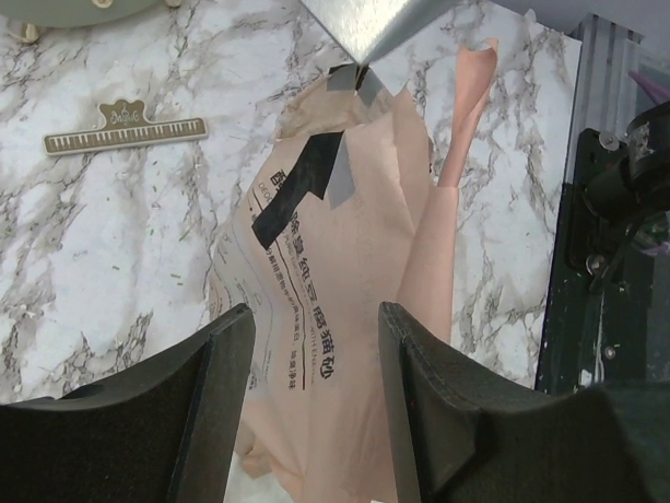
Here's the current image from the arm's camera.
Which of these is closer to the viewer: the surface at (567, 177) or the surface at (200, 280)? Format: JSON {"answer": "surface at (200, 280)"}
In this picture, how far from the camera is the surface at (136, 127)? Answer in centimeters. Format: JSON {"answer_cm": 41.9}
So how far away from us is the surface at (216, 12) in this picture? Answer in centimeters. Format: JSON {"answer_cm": 49.8}
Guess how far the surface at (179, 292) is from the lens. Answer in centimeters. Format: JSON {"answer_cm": 39.0}
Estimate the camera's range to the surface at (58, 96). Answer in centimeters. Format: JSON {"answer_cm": 42.5}
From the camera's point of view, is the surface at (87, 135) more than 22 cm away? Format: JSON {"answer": true}
